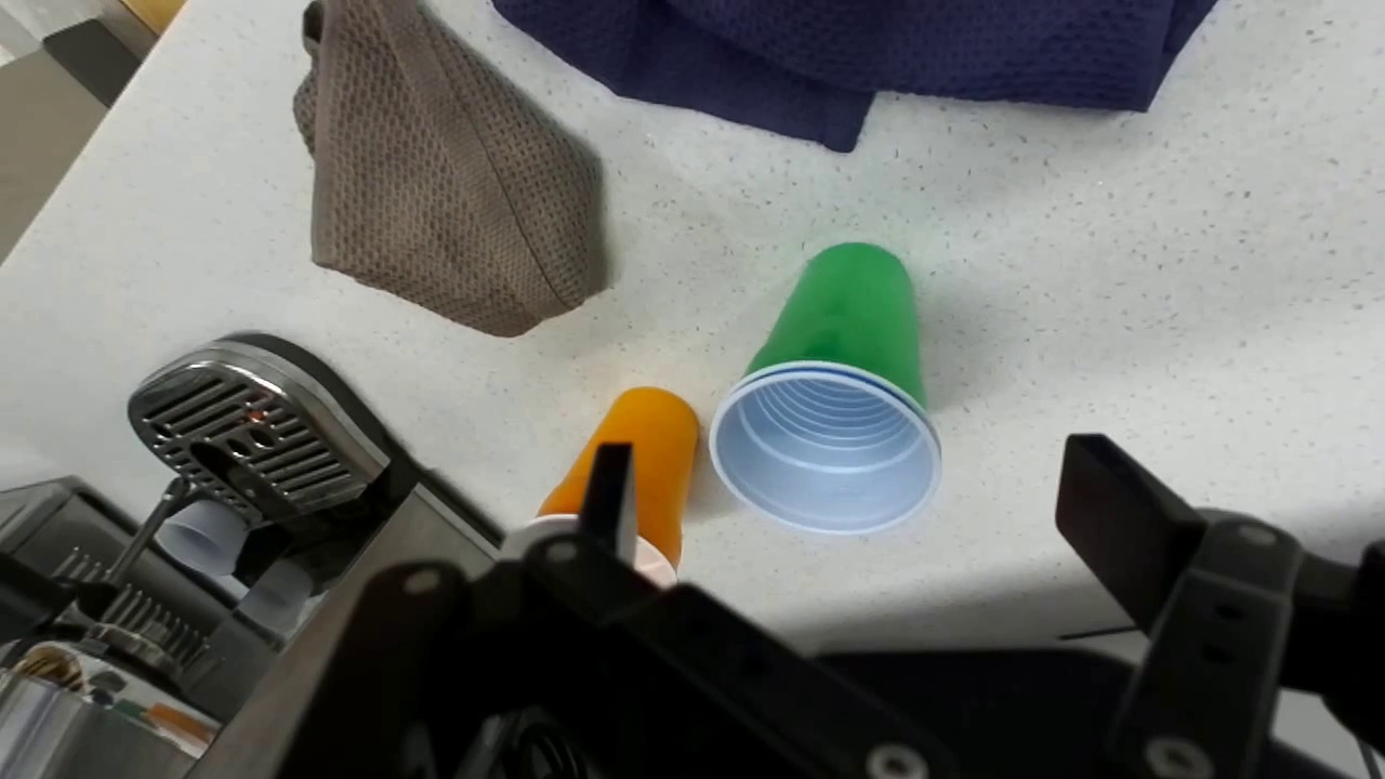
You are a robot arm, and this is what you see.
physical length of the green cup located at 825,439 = 0.11 m
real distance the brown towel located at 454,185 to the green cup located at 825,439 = 0.21 m
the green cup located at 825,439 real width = 0.08 m
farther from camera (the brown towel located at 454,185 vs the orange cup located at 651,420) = the orange cup
